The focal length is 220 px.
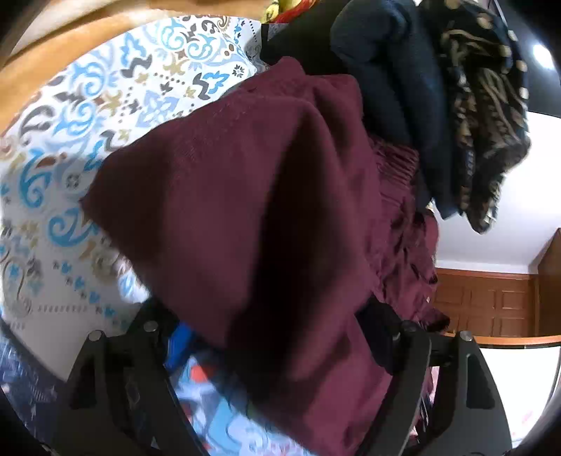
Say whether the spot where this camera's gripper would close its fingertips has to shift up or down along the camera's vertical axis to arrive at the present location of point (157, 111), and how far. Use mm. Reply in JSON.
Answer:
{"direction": "up", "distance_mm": 83}

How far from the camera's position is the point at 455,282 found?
5.392 feet

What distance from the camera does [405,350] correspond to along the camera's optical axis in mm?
57

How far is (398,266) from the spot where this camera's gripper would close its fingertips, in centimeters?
11.8

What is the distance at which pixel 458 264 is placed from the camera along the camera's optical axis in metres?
1.736

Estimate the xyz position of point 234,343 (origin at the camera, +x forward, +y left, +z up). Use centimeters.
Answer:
(8.0, 2.0, -5.0)

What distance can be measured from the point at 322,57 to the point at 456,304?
7.713 feet

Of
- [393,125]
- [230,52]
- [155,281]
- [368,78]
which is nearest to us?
[155,281]

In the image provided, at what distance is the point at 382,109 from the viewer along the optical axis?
12.6cm

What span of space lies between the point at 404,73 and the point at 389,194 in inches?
3.38

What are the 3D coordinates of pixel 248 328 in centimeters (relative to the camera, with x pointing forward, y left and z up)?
(8.1, 1.4, -4.2)

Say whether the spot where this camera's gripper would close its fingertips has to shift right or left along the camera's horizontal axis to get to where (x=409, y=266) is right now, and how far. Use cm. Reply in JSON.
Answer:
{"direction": "right", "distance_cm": 12.7}

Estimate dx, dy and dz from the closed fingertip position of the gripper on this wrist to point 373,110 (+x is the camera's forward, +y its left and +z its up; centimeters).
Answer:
(0.2, -6.8, 12.0)

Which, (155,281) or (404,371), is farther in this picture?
(155,281)

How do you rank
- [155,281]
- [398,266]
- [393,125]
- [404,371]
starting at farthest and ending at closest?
1. [398,266]
2. [393,125]
3. [155,281]
4. [404,371]

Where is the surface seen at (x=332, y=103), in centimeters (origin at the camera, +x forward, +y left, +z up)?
(8.7, -2.4, 5.7)

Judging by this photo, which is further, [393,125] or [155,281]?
[393,125]

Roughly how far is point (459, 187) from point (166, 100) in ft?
0.696

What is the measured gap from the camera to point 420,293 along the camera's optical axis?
0.192 m

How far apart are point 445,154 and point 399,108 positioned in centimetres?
5.0

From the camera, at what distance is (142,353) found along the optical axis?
0.051m

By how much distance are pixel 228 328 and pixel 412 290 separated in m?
0.188

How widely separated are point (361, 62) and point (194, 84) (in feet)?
0.331

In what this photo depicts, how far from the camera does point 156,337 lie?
60 millimetres

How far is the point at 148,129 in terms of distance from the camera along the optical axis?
0.070 metres

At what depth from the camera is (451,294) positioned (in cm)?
158.7
